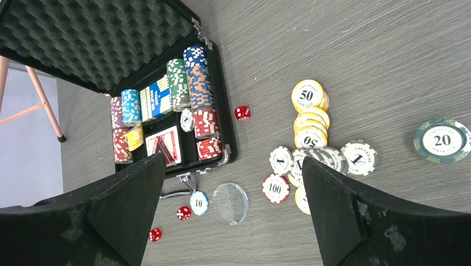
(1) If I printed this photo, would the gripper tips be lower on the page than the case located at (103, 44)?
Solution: Yes.
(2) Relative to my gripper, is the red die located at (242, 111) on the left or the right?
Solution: The red die located at (242, 111)? right.
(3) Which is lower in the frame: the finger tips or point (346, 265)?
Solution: In the frame, point (346, 265) appears lower than the finger tips.
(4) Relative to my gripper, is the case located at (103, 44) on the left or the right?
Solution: The case located at (103, 44)? left.
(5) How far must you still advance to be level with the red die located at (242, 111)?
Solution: 16.9 centimeters along the approach axis.
